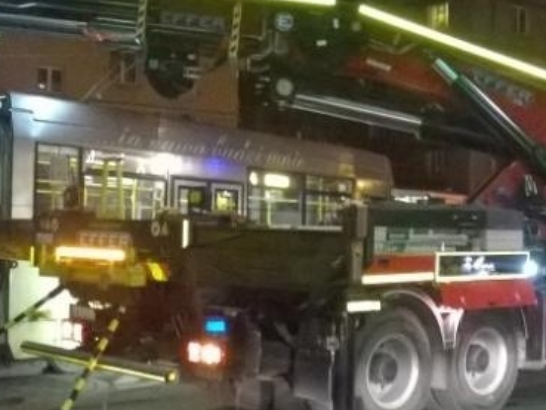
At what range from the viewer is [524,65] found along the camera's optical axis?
1206 cm

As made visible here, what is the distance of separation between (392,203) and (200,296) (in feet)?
5.78

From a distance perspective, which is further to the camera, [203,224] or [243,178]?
[243,178]

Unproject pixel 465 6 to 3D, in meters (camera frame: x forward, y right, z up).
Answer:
(50.80, 8.31, 8.59)

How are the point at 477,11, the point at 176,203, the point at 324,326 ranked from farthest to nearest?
1. the point at 477,11
2. the point at 176,203
3. the point at 324,326

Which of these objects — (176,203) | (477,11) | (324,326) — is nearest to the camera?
(324,326)

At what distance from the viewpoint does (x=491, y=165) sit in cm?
1307

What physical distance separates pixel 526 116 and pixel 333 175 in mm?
4676

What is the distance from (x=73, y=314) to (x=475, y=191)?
472 cm

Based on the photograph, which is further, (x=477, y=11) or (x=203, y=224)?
(x=477, y=11)

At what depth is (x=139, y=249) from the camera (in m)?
9.89

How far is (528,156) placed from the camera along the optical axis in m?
12.4

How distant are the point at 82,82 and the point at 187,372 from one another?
1217 inches

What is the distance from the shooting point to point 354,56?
10710 millimetres

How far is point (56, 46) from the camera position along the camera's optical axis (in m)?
38.2

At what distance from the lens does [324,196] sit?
54.9 feet

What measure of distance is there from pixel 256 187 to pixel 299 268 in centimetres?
677

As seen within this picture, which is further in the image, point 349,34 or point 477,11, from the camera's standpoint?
point 477,11

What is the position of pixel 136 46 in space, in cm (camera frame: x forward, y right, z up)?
(976, -110, 128)

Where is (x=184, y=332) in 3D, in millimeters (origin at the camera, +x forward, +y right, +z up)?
(9530, -704, -1015)

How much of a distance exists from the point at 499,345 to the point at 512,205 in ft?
7.83

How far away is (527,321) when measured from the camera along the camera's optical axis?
11.4 meters

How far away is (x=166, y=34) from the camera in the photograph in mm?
9690
